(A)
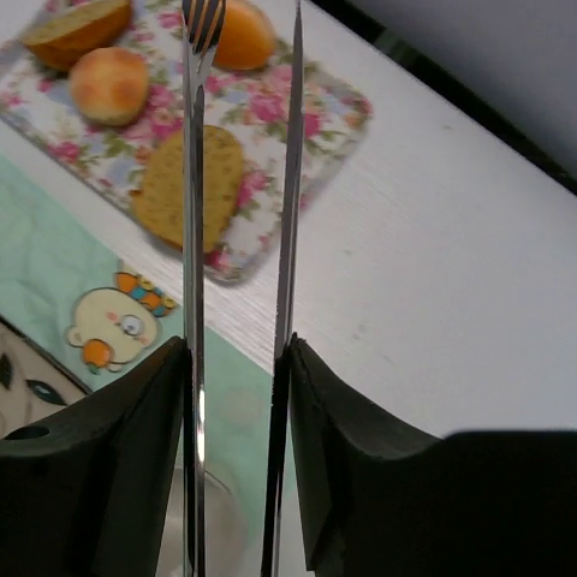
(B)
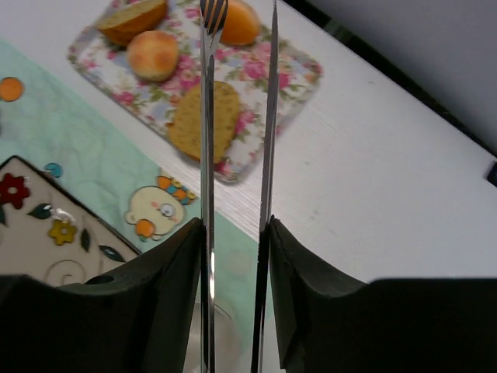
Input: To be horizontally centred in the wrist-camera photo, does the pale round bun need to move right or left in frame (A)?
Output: right
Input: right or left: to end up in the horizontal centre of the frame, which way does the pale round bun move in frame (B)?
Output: right
